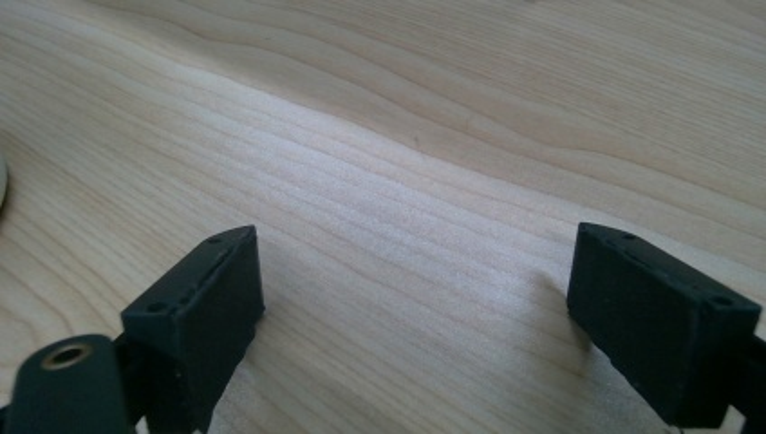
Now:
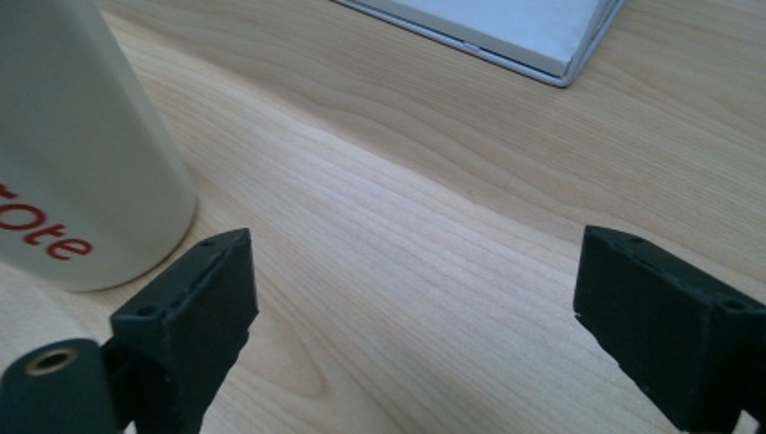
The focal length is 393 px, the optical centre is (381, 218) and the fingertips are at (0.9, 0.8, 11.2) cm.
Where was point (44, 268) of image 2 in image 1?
out of view
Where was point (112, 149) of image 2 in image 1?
out of view
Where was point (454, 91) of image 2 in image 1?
[391, 10]
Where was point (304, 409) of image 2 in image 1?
out of view
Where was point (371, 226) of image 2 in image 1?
[276, 199]
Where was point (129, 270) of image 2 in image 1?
out of view
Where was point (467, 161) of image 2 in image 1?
[411, 99]
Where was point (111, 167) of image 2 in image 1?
out of view
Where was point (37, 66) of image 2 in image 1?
out of view
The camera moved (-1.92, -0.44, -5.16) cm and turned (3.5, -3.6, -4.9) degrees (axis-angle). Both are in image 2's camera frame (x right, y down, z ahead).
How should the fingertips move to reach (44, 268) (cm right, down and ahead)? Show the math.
Same point in image 1: out of view, so can't triangulate
Depth by eye ≈ 12.9 cm
Right of the camera ≈ -11.2 cm
Down from the camera ≈ 1.7 cm
Offset = (right, down, depth) − fingertips = (-11.2, 1.7, 12.9) − (0.9, 0.8, 11.2) = (-12.1, 0.9, 1.7) cm
Between the fingers? no
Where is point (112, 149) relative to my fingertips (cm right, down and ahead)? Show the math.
Same point in image 1: out of view, so can't triangulate
Depth by eye ≈ 11.9 cm
Right of the camera = (x − centre x) × depth / focal length = (112 − 381) × 11.9 / 393 = -8.1 cm
Down from the camera = (y − centre y) × depth / focal length = (149 − 218) × 11.9 / 393 = -2.1 cm
Offset = (right, down, depth) − fingertips = (-8.1, -2.1, 11.9) − (0.9, 0.8, 11.2) = (-9.0, -2.9, 0.7) cm
Between the fingers? no
